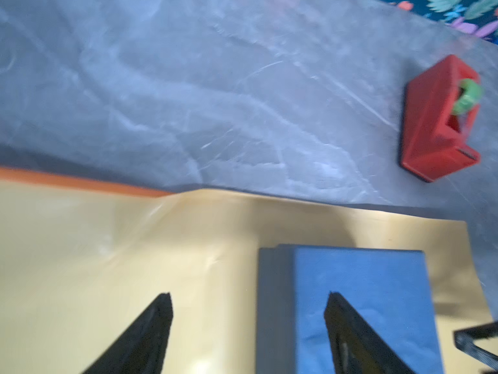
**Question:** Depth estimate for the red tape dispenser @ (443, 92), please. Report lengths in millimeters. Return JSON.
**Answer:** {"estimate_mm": 287}

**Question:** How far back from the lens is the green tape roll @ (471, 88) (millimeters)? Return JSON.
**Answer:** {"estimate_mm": 275}

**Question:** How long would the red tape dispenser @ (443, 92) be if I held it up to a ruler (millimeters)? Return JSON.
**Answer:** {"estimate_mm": 155}

